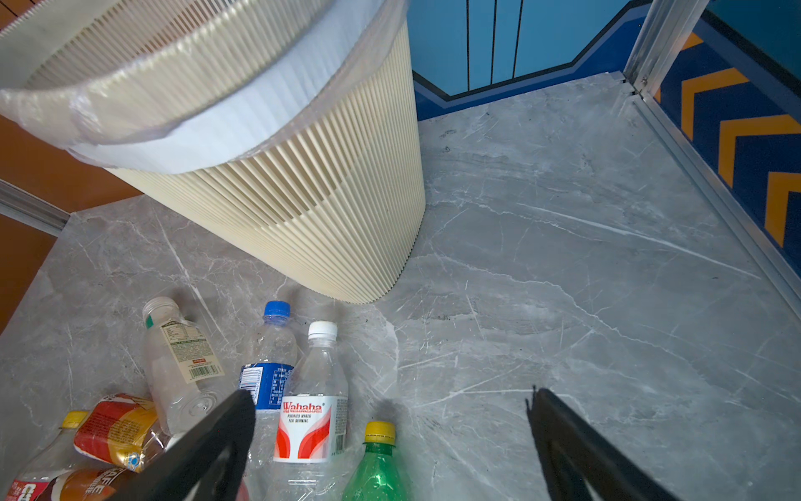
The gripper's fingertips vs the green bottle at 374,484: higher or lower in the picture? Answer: Higher.
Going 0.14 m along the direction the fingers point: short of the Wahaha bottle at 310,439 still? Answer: No.
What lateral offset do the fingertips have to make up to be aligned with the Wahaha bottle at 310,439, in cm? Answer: 7 cm left.
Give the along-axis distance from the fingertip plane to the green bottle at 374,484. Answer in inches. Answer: Roughly 3 in.
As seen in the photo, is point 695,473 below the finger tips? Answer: Yes.
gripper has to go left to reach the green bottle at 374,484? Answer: Yes.
